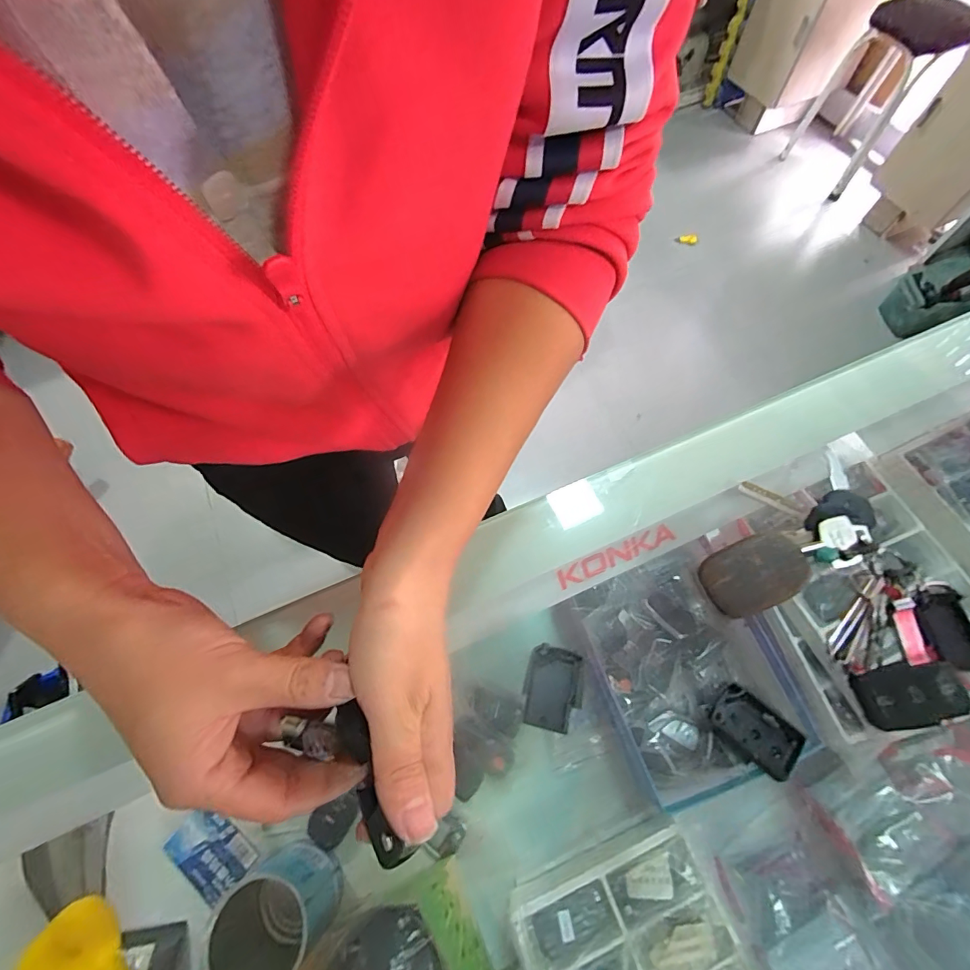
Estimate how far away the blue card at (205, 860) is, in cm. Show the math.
Endpoints: (180, 825), (239, 882)
Physical size ≈ 7.9 cm
Size in pixels = √((239 - 180)² + (882 - 825)²) = 82 px
Focal length ≈ 450 px
Depth = focal length · physical size / size in pixels = 450 · 7.9 / 82 = 43.4 cm
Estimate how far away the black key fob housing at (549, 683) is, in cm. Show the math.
Endpoints: (554, 646), (554, 733)
Physical size ≈ 4.8 cm
Size in pixels = 733 - 646 = 87 px
Depth = focal length · physical size / size in pixels = 450 · 4.8 / 87 = 24.8 cm
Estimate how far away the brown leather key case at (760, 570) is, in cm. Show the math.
Endpoints: (706, 596), (803, 552)
Physical size ≈ 6.3 cm
Size in pixels = √((803 - 706)² + (596 - 552)²) = 107 px
Depth = focal length · physical size / size in pixels = 450 · 6.3 / 107 = 26.5 cm
